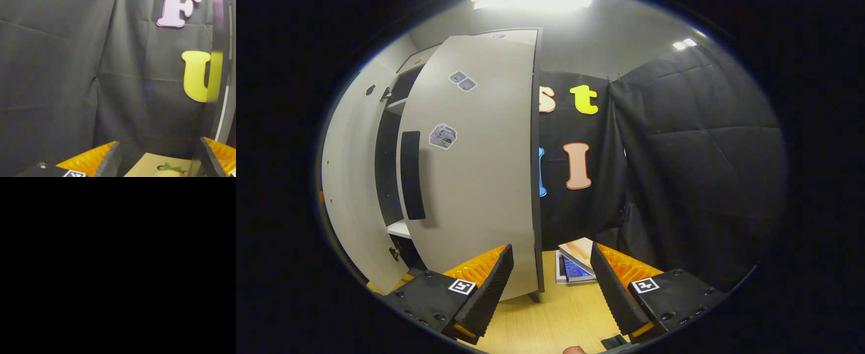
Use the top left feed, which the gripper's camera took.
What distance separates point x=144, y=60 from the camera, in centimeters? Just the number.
89.2
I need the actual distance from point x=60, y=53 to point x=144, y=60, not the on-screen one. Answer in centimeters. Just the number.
49.0
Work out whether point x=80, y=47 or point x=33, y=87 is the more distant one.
point x=80, y=47
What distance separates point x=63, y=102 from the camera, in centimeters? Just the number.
76.9
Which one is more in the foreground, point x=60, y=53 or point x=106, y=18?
point x=60, y=53
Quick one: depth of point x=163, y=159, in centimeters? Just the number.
88.3
